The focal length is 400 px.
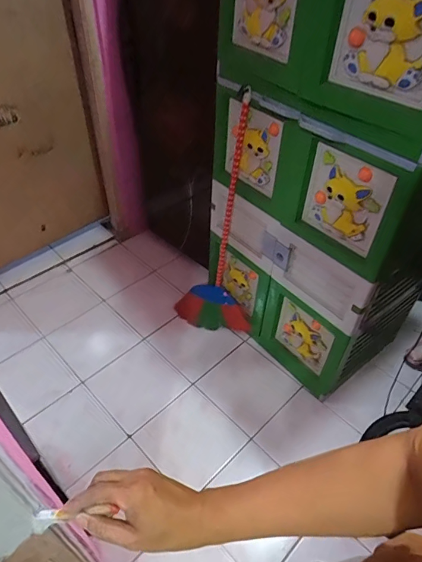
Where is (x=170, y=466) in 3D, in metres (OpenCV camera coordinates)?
(-0.129, 0.596, 1.291)

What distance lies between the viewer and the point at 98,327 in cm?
168.8

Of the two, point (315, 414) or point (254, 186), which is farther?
point (315, 414)

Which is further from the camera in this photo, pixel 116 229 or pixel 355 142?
pixel 116 229

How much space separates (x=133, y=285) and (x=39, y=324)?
1.485ft

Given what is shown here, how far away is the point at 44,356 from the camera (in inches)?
62.81

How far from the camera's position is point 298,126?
3.376 ft

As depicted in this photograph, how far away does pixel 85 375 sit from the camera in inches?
63.44

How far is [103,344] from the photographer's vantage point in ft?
5.478

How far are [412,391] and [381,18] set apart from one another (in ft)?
4.192

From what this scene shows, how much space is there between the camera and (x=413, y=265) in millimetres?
1426

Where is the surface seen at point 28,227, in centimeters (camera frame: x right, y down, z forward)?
(-85.4, -25.1, 188.0)

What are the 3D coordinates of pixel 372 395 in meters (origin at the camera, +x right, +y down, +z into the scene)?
(0.596, 0.421, 1.482)

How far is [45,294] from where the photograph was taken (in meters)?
1.896

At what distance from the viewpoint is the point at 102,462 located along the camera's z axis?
1353 millimetres

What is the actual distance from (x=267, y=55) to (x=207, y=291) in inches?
34.55

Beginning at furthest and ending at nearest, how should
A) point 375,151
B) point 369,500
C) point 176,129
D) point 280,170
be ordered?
point 176,129, point 280,170, point 375,151, point 369,500

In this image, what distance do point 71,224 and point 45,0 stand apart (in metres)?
0.925

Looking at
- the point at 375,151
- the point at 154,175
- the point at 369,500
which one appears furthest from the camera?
the point at 154,175

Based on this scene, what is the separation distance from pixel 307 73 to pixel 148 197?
3.851 feet

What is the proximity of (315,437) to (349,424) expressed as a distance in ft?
0.439

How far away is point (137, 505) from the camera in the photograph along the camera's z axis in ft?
1.341
